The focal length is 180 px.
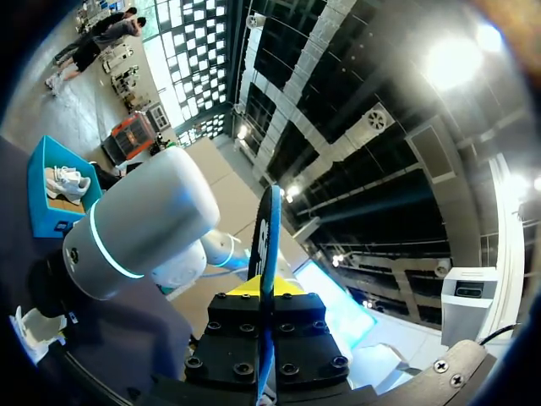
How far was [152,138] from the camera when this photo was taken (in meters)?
2.83

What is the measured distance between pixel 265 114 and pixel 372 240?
614.0 cm

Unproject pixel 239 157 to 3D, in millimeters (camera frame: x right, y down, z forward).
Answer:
(-1533, -2591, 9044)

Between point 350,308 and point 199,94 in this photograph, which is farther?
point 199,94

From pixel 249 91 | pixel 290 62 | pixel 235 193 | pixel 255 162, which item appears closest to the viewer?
pixel 235 193

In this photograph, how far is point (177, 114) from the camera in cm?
613.8

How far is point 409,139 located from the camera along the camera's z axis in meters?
2.87

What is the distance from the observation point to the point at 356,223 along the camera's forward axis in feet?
19.05

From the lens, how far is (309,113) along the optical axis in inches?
187.82

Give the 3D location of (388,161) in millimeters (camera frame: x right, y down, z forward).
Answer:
(3031, -1148, 3703)

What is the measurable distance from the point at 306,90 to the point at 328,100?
0.78m

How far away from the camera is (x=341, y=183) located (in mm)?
5496

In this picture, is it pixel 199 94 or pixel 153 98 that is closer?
pixel 153 98

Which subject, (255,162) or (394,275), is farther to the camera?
(255,162)

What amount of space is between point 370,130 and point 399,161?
103.4 centimetres

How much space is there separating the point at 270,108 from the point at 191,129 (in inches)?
153.98

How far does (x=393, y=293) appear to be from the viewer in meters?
5.41

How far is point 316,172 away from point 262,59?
14.797 ft

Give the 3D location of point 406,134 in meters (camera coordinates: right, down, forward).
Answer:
(3.070, -1.618, 2.881)

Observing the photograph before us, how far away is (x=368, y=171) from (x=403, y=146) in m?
1.36

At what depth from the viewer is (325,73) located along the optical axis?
3457 mm

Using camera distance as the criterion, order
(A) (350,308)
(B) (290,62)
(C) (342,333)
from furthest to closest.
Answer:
(B) (290,62), (A) (350,308), (C) (342,333)

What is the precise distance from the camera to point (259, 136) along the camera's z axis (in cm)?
750.3
